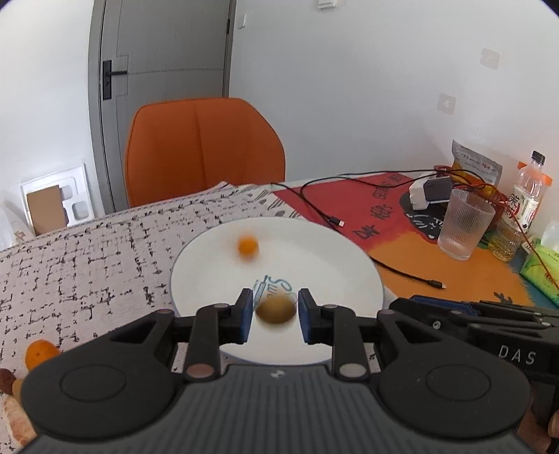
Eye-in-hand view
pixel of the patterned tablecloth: <87, 262>
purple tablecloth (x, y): not in this picture
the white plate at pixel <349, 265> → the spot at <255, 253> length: 4.3 in
